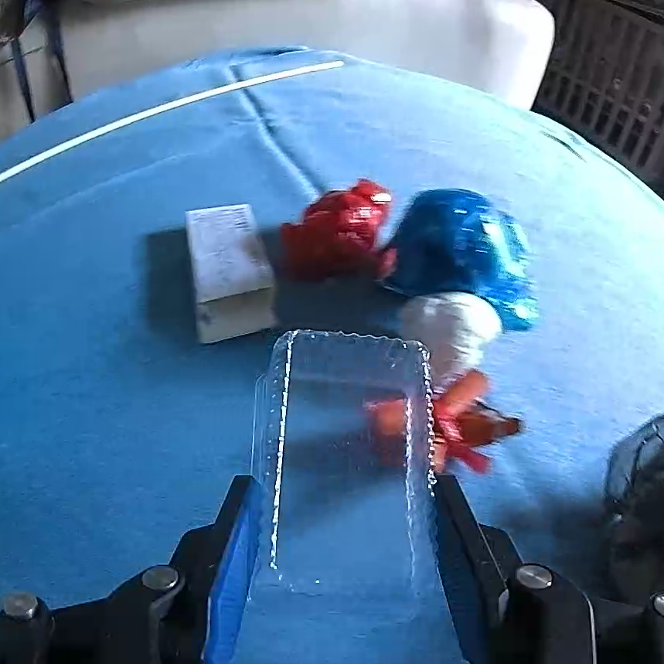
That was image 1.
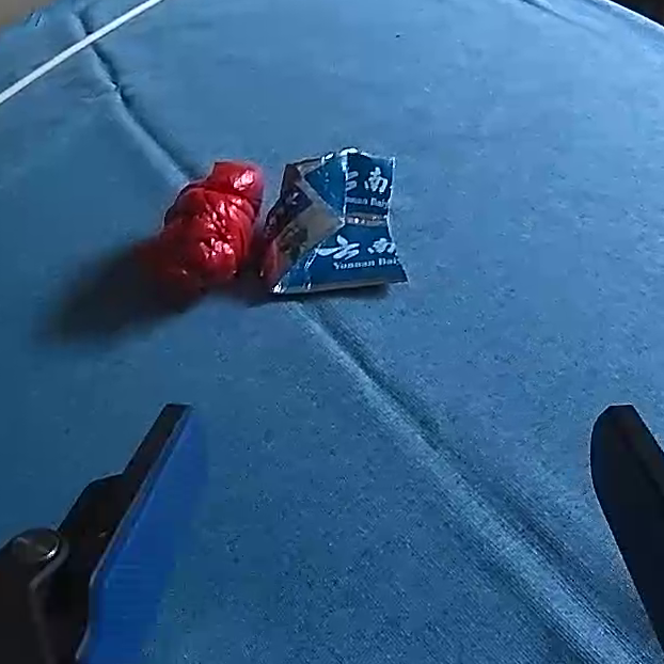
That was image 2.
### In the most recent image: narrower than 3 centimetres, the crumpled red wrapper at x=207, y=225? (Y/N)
N

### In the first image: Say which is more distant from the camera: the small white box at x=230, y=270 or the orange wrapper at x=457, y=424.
The small white box is the more distant one.

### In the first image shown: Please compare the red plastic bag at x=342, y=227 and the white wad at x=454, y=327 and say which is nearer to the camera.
The white wad is in front.

